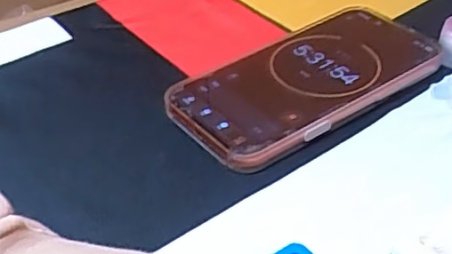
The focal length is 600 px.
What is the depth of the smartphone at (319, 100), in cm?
36.0
